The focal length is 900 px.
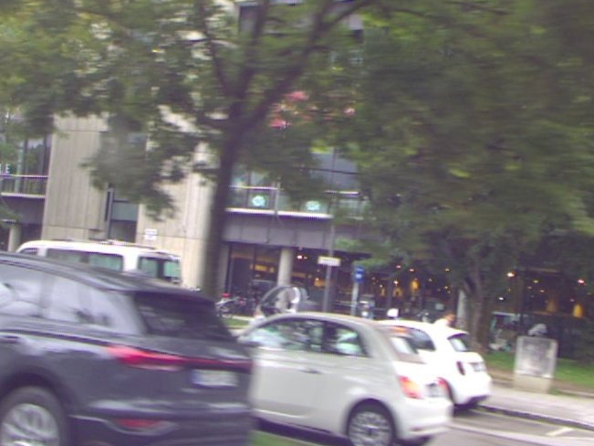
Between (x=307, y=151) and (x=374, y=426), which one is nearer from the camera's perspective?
(x=374, y=426)

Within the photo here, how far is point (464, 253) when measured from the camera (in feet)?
84.6

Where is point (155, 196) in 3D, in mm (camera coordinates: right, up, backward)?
(-1540, 262, -9715)

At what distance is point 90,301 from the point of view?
6416mm

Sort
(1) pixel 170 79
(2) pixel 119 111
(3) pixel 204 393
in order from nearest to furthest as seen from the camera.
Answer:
(3) pixel 204 393 < (1) pixel 170 79 < (2) pixel 119 111

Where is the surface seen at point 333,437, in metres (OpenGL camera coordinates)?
(0.45, -2.60, -11.23)

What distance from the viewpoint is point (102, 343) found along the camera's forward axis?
20.1 feet

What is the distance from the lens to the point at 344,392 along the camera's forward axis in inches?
400

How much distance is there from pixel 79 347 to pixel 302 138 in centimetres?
559

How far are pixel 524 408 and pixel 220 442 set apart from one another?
1193 centimetres

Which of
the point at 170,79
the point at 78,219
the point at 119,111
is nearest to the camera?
the point at 170,79

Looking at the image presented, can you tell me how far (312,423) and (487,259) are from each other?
47.9 ft

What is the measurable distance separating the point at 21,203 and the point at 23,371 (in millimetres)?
40086

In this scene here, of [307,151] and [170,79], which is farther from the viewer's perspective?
[307,151]

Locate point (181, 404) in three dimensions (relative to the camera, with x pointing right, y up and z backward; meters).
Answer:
(-0.82, -1.23, -6.22)

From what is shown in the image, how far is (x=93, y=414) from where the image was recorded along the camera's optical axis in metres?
6.00

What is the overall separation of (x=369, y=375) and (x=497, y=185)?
2847 mm

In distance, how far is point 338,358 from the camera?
33.8 feet

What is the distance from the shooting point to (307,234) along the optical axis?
37043mm

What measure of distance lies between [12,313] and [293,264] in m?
31.4

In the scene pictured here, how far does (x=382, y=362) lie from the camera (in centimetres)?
1016

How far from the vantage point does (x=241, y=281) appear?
135 ft
